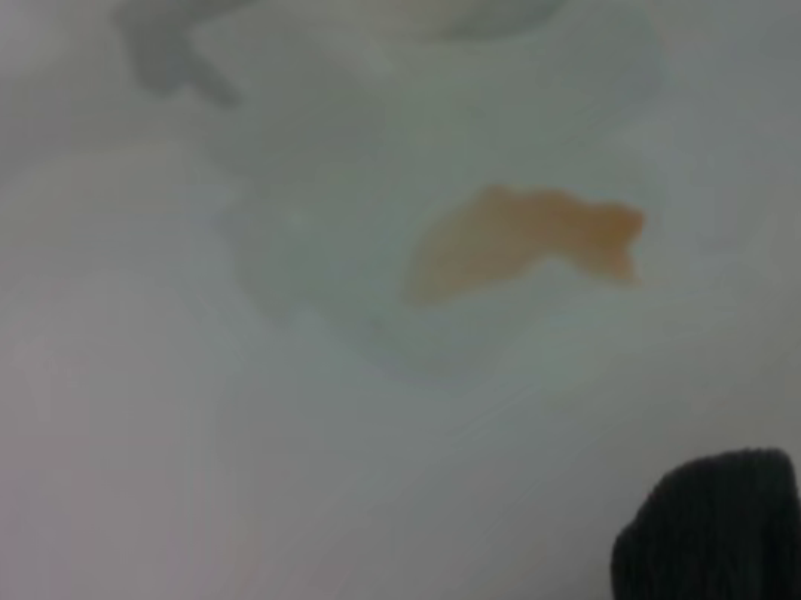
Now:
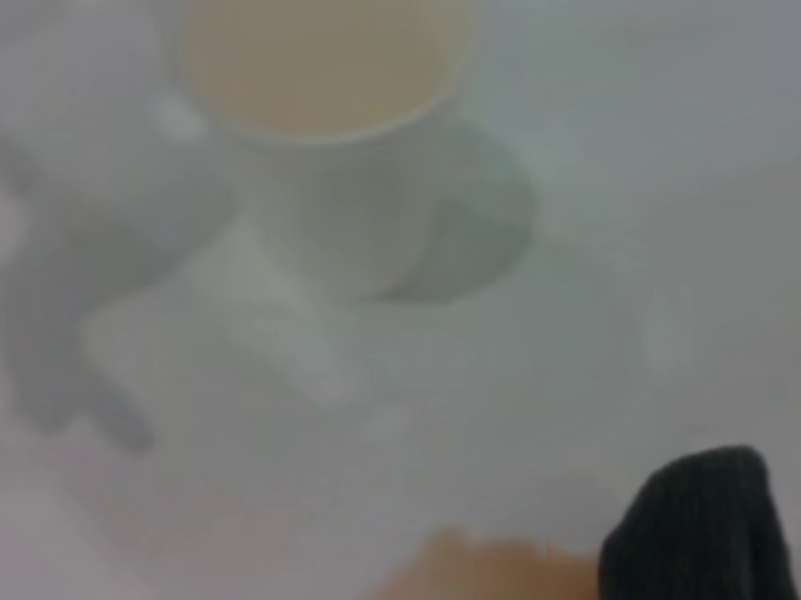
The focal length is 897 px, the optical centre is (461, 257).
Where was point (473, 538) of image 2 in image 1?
[502, 200]
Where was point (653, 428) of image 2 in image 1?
[655, 131]
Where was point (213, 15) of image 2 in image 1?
out of view
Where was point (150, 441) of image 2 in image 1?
[250, 136]
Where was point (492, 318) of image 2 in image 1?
[525, 58]
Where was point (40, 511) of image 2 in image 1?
[166, 178]
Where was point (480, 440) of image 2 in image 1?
[511, 138]
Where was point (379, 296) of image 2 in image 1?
[432, 42]
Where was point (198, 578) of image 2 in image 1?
[286, 221]
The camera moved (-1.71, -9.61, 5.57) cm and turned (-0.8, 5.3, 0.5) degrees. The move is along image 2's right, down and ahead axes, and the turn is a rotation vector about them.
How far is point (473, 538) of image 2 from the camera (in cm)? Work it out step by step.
Match in image 1: (502, 200)
Lens distortion: small
Without the rotation = (502, 200) rotated by (0.8, -5.3, -0.5) degrees = (418, 187)
Shift in y = 187 - 538 = -351 px
Pixels from centre = 187 - 257 = -70 px
Depth = (focal length * move down - pixels from centre * move ahead) / shift = (897 * (-9.61) - (-70) * 5.57) / (-351) = (-8620.17 - (-389.9)) / (-351) = -8230.27 / (-351) = 23.4 cm
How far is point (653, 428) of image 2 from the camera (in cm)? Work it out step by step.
Match in image 1: (655, 131)
Lens distortion: small
Without the rotation = (655, 131) rotated by (0.8, -5.3, -0.5) degrees = (569, 119)
Shift in y = 119 - 428 = -309 px
Pixels from centre = 119 - 257 = -138 px
Depth = (focal length * move down - pixels from centre * move ahead) / shift = (897 * (-9.61) - (-138) * 5.57) / (-309) = (-8620.17 - (-768.66)) / (-309) = -7851.51 / (-309) = 25.4 cm
